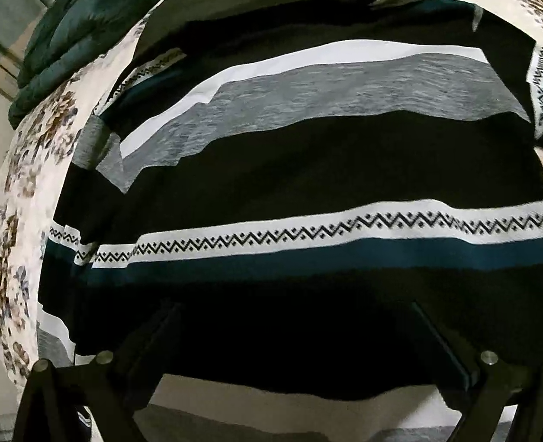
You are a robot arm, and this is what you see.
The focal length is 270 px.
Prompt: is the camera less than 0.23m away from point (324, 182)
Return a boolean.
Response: true

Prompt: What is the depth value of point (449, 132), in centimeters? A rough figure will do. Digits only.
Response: 14

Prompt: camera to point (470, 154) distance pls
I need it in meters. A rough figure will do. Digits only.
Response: 0.13

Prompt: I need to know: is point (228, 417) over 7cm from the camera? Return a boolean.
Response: true

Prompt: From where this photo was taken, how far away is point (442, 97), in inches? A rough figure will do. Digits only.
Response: 6

